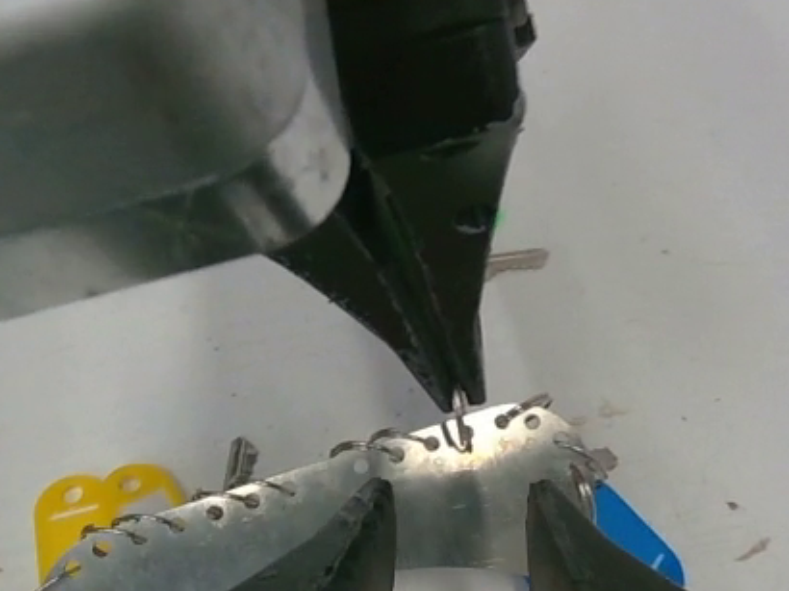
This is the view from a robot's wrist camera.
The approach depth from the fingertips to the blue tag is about 3.4 cm.
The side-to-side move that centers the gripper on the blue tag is 4.7 cm to the right.
